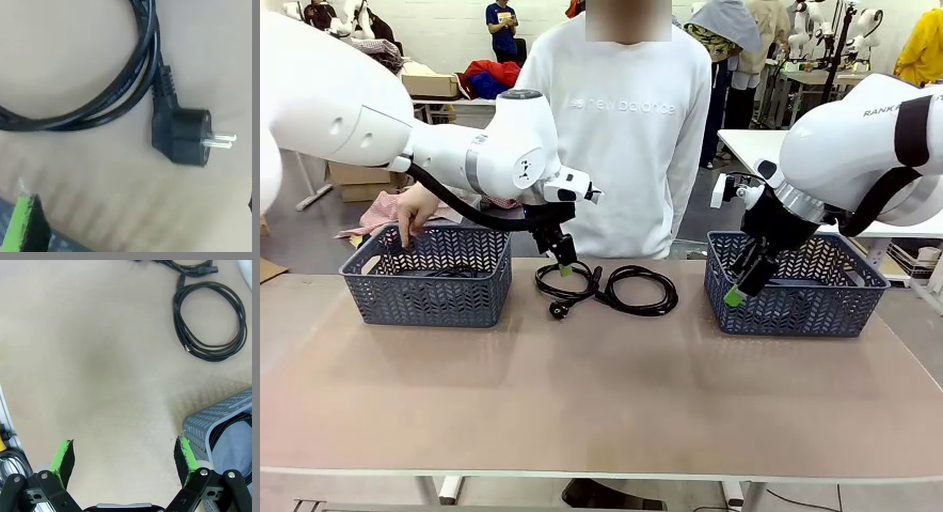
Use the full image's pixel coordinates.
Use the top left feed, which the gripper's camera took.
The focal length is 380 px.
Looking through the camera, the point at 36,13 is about 24.6 centimetres away.
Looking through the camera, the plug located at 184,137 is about 23.3 centimetres away.
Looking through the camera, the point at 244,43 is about 23.7 centimetres away.
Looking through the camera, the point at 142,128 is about 26.3 centimetres away.
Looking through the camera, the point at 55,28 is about 24.8 centimetres away.
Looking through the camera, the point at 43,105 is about 26.5 centimetres away.
